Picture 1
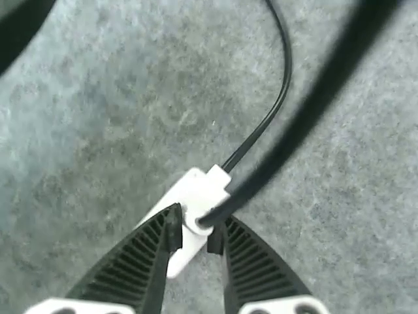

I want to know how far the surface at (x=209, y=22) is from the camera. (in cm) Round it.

about 15 centimetres

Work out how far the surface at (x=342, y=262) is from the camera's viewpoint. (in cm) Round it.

about 16 centimetres

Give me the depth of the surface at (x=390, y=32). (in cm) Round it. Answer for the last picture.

about 15 centimetres

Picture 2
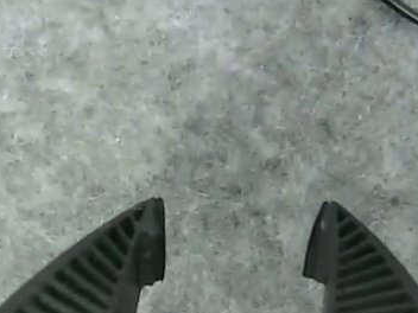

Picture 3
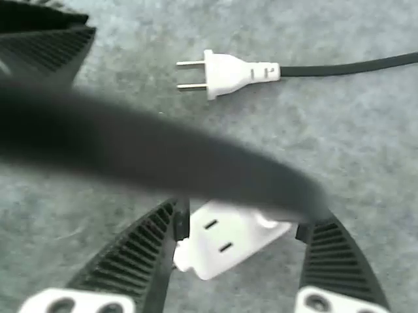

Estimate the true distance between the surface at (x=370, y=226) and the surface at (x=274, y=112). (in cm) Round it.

about 8 centimetres

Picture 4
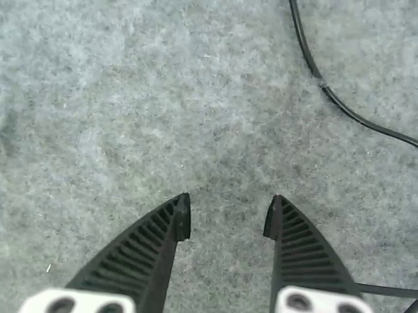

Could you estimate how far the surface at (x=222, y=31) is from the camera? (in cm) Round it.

about 16 centimetres

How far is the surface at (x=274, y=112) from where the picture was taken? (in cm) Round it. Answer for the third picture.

about 18 centimetres

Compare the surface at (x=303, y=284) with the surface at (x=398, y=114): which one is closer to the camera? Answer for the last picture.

the surface at (x=303, y=284)

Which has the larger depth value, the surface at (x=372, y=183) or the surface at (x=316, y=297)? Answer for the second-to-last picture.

the surface at (x=372, y=183)

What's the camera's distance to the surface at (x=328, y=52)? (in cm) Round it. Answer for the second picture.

about 16 centimetres

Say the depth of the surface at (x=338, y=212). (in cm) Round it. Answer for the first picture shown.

about 16 centimetres

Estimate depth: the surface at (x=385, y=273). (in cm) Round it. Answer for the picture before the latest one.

about 16 centimetres

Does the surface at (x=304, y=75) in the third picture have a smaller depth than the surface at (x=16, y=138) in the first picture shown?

no

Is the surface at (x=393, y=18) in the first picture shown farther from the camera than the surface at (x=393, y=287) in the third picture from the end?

yes

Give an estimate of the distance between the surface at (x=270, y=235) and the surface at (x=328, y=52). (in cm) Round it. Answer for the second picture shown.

about 6 centimetres

